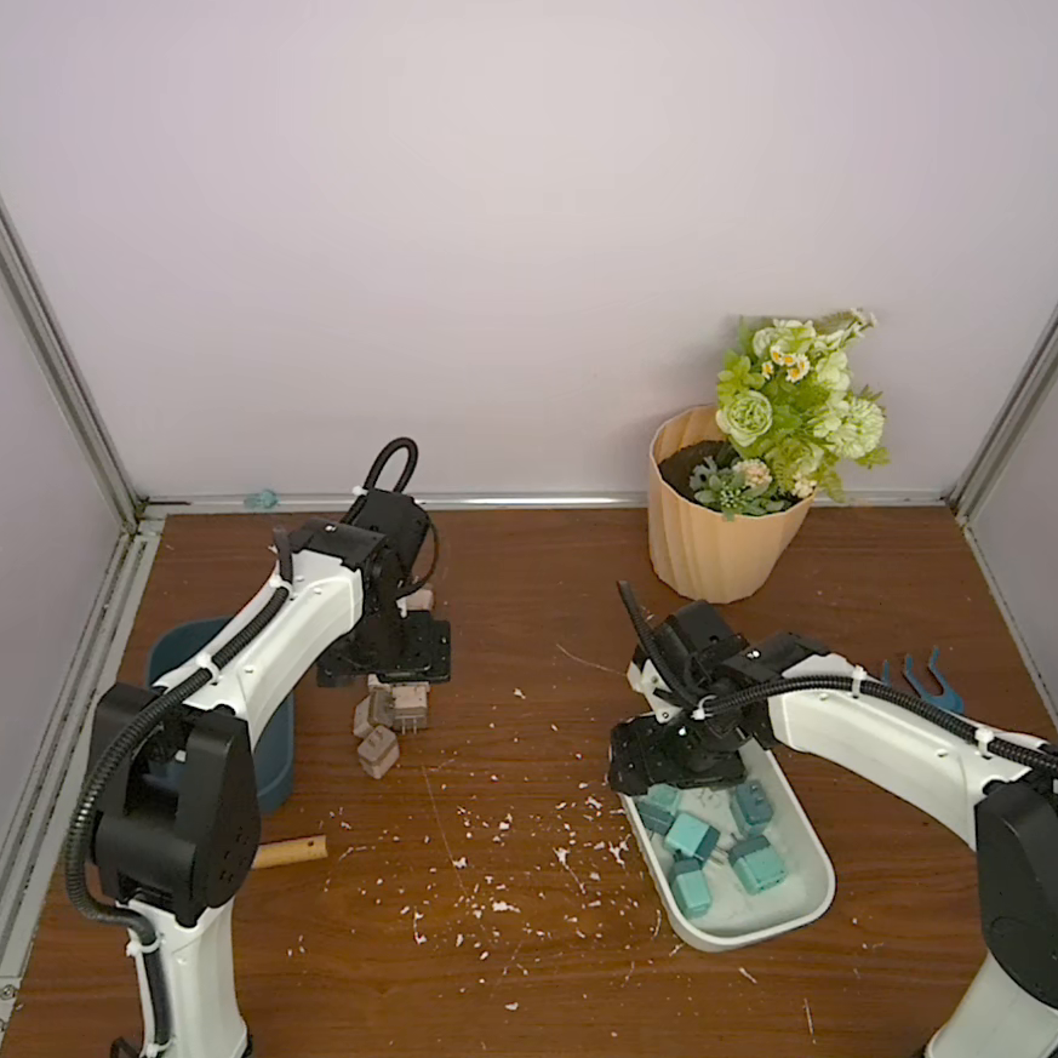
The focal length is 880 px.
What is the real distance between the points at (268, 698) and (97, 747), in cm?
10.5
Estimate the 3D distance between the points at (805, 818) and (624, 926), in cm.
20.7
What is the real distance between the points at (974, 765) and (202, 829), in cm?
45.1
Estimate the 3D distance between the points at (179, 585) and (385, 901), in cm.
52.2
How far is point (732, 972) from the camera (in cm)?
83.5
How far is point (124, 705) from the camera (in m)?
0.522
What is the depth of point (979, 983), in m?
0.572
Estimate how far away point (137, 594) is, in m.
1.156
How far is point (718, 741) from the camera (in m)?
0.748
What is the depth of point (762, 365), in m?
0.928
